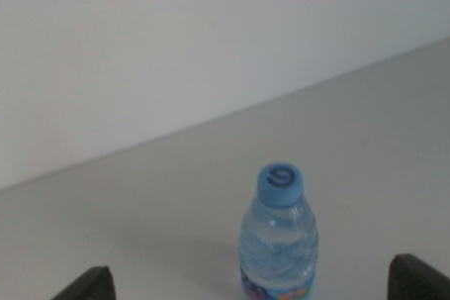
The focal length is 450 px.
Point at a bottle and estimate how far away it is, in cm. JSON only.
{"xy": [278, 243], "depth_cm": 32.0}
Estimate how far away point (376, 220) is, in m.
0.468
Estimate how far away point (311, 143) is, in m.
0.559
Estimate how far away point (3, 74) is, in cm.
43.6
